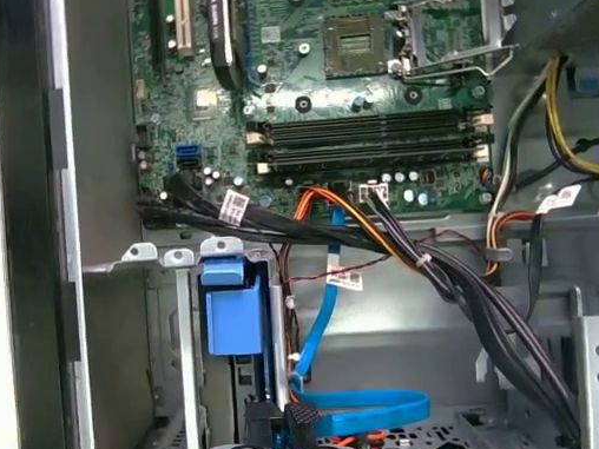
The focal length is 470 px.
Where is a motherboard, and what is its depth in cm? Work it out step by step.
Location: (276, 83)
Endpoints: (135, 86), (488, 86)
Apparent size = 488 - 135 = 353 px
Actual size ~ 24.4 cm
Distance = focal length * actual size / apparent size = 470 * 24.4 / 353 = 32.5 cm
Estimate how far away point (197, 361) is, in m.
0.197
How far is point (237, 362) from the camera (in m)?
0.195
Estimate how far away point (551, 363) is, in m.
0.220
